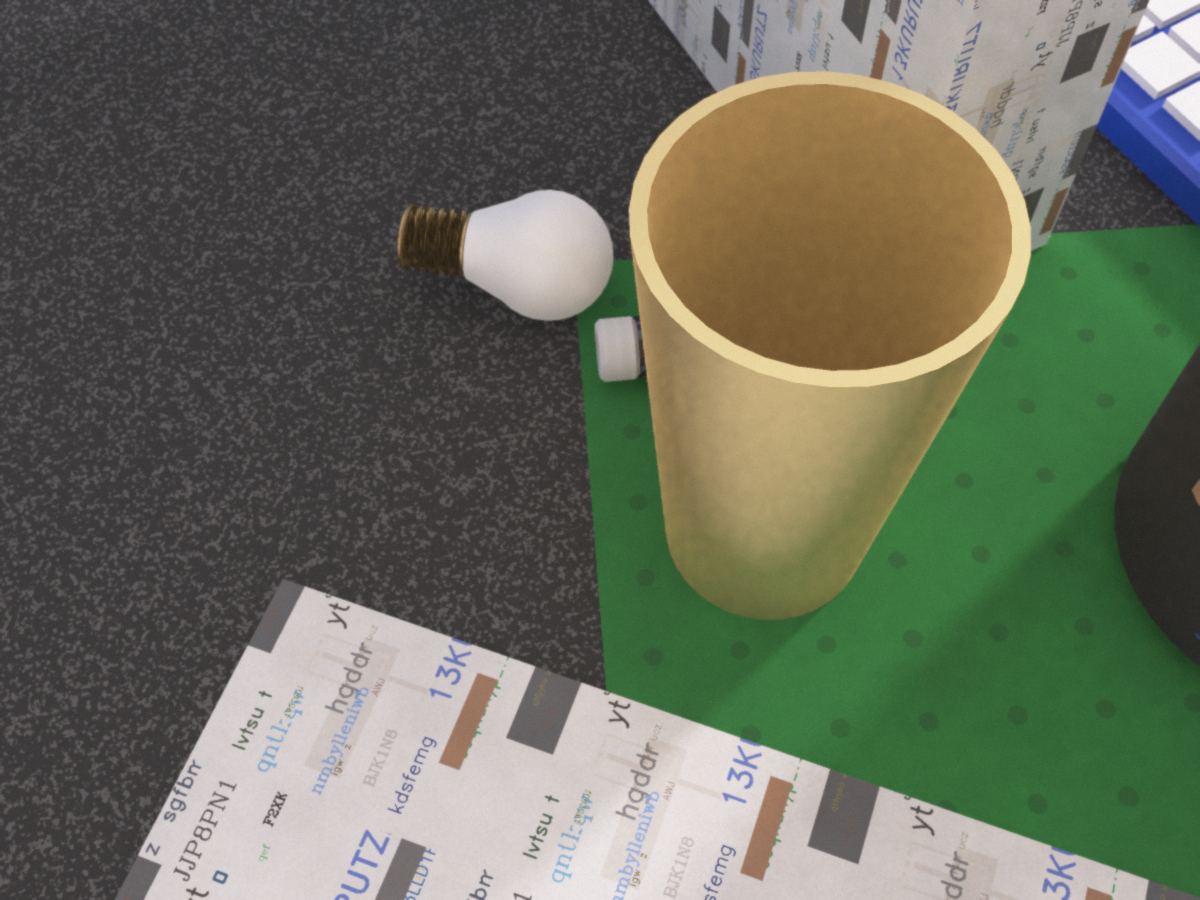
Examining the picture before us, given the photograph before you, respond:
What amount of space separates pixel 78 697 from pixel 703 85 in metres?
0.23

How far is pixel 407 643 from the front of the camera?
1.058ft

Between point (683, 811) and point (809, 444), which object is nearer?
point (809, 444)

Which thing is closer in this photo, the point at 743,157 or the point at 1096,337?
the point at 743,157

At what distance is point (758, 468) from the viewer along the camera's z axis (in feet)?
0.83

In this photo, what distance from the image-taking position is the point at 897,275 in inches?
11.02

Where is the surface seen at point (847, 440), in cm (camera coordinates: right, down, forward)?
(4.1, -0.2, 23.9)

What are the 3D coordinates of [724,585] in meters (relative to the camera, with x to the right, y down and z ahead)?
(0.027, 0.030, 0.312)

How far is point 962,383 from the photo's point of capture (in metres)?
0.24

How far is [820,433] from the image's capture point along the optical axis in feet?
0.77

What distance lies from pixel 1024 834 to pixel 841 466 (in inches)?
4.12

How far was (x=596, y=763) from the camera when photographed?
308mm

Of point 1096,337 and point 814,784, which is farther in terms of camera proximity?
point 1096,337

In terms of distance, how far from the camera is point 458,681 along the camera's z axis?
0.32m

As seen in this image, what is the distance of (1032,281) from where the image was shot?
37.2cm

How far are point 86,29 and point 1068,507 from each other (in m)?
0.31

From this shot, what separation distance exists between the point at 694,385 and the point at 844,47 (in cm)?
12.7

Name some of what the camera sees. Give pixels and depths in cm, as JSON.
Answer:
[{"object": "bulb", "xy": [516, 251], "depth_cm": 34.2}]
